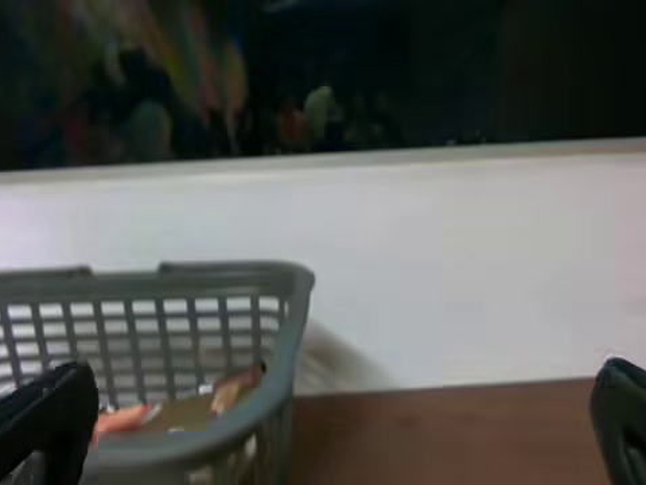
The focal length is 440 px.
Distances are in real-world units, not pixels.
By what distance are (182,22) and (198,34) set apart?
2.8 centimetres

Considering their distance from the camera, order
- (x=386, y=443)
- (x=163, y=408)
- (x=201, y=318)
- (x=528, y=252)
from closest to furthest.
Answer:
(x=163, y=408) < (x=201, y=318) < (x=386, y=443) < (x=528, y=252)

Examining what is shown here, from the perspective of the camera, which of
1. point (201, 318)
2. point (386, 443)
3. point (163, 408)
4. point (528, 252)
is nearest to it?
point (163, 408)

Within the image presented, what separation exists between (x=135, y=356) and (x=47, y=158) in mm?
380

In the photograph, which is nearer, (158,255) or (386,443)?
(386,443)

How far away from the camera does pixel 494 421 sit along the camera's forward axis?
0.62 m

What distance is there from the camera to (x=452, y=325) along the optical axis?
2.249 feet

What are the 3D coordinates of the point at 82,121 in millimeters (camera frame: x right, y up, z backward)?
(-368, 186, -693)

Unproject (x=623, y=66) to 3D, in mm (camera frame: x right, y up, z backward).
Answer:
(451, 264, -618)

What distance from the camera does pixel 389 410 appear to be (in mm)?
669

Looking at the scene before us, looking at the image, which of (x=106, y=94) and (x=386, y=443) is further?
(x=106, y=94)

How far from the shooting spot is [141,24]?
2.148 ft

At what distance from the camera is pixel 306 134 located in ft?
2.23

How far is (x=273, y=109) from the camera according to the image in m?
0.67

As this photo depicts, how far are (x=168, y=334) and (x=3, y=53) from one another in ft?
1.67

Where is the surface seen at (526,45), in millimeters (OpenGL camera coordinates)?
(303, 293, -624)

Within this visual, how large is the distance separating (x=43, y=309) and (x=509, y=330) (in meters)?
0.65

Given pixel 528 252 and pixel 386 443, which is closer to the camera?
pixel 386 443

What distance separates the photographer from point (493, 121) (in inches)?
25.78

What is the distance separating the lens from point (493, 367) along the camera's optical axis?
702mm

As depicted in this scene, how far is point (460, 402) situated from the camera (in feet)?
2.20

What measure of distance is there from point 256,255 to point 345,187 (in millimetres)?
168

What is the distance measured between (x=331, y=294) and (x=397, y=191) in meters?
0.19
